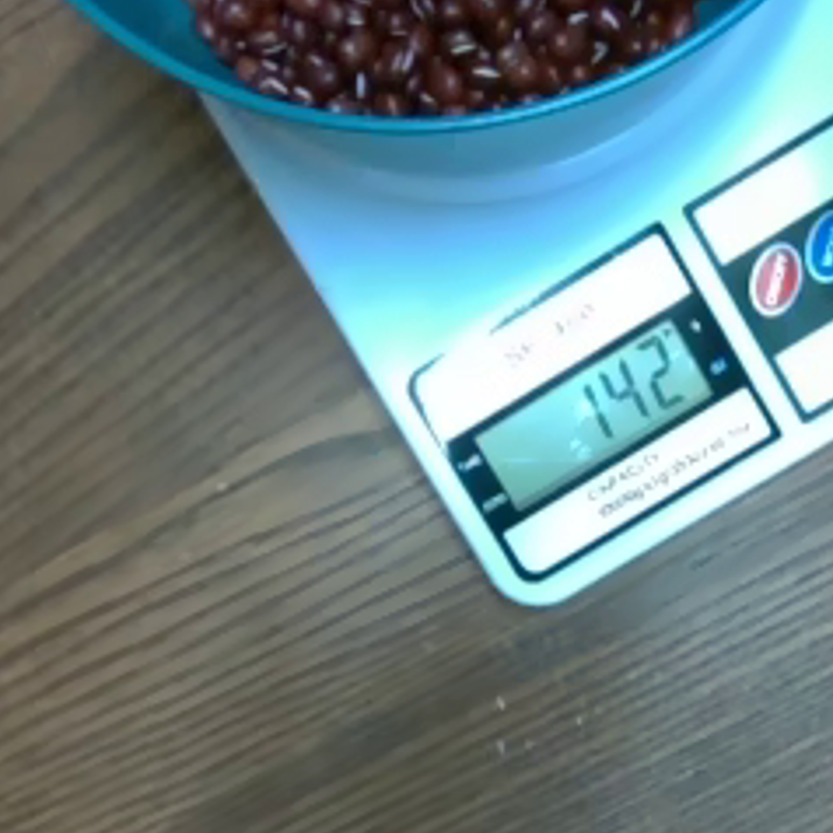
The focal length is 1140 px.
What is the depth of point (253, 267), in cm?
28.1
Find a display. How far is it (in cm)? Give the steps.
Position in the image: (610, 407)
Edges: (495, 475), (693, 357)
Size in the image = √((693 − 495)² + (475 − 357)²) = 230 px
Real size ≈ 5.2 cm
Depth = focal length × real size ÷ size in the image = 1140 × 5.2 ÷ 230 = 25.8 cm
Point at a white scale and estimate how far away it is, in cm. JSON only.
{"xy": [628, 327], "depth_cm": 25.6}
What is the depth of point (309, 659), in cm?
28.3
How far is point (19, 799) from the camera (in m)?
0.29
